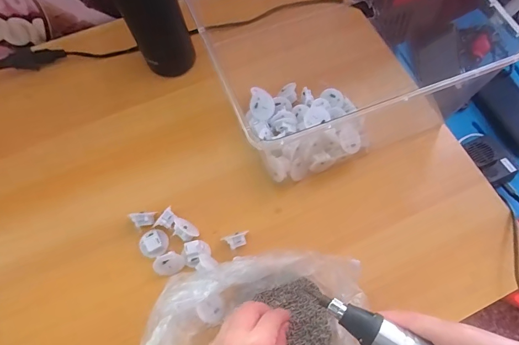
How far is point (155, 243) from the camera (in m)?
0.397
